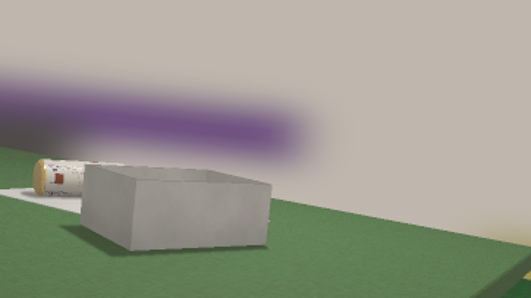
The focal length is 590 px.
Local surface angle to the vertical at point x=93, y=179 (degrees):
0
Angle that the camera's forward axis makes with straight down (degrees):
88
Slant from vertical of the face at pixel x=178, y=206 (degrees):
0
